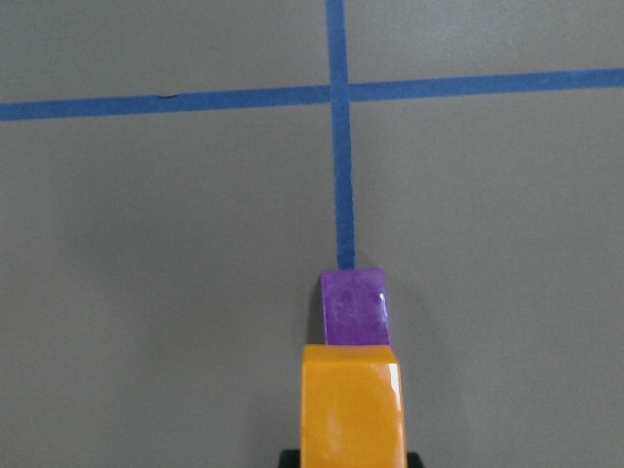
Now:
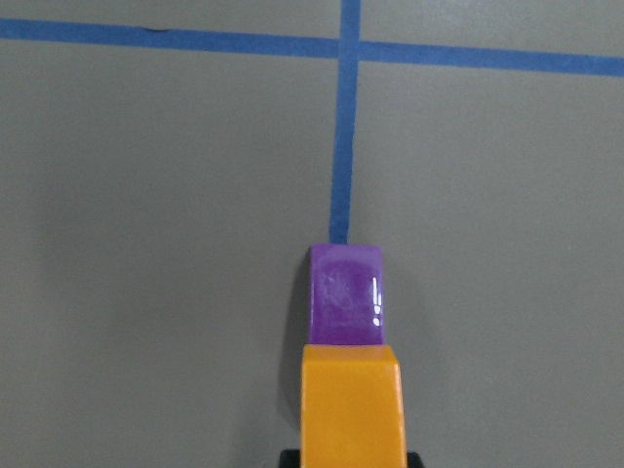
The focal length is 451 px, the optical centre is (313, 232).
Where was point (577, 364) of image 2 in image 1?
[581, 361]
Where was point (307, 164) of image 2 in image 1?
[312, 201]
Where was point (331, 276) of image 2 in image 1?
[339, 301]
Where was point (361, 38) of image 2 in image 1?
[349, 81]
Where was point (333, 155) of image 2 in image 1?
[335, 190]
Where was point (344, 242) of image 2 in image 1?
[352, 268]
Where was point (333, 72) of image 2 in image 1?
[327, 115]
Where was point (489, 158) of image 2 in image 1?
[479, 178]
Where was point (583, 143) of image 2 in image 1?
[568, 155]
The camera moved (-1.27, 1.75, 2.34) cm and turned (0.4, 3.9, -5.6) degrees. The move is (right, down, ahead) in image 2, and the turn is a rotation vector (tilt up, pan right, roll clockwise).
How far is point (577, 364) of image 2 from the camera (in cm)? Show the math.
In image 1: (581, 361)
Lens distortion: small
Corrected for the turn = (581, 361) rotated by (-0.4, -3.9, 5.6) degrees = (528, 383)
Parallax in x = 528 - 577 = -49 px
Pixels from centre = 528 - 313 = 215 px
Depth = (focal length * move right - pixels from centre * move ahead) / parallax = (451 * (-1.27) - 215 * 2.34) / (-49) = (-572.77 - 503.1) / (-49) = -1075.87 / (-49) = 22.0 cm
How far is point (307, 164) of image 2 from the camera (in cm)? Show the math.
In image 1: (312, 201)
Lens distortion: small
Corrected for the turn = (312, 201) rotated by (-0.4, -3.9, 5.6) degrees = (284, 203)
Parallax in y = 203 - 164 = 39 px
Pixels from centre = 203 - 232 = -29 px
Depth = (focal length * move down - pixels from centre * move ahead) / parallax = (451 * 1.75 - (-29) * 2.34) / 39 = (789.25 - (-67.86)) / 39 = 857.11 / 39 = 22.0 cm
